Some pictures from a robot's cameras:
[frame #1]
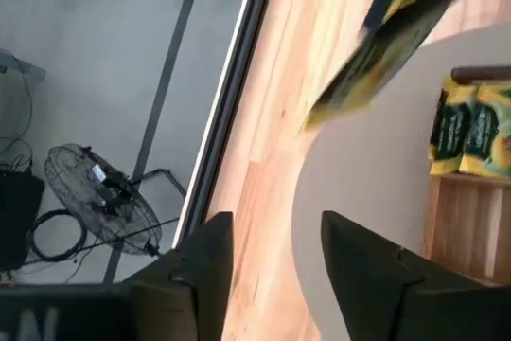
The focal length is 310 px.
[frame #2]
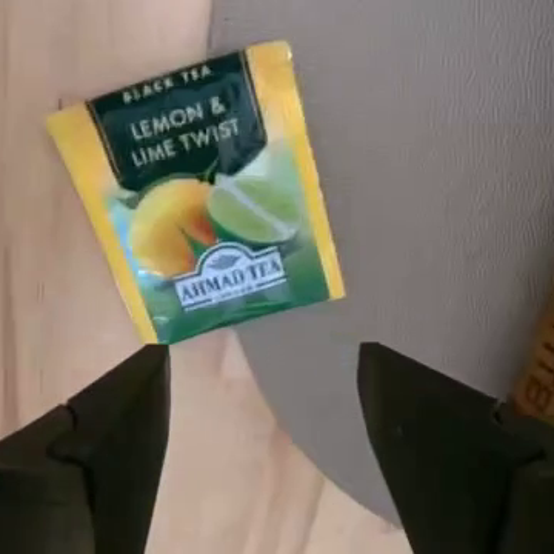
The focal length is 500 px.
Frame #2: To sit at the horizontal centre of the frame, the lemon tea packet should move right.
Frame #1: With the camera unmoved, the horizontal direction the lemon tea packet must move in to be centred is left.
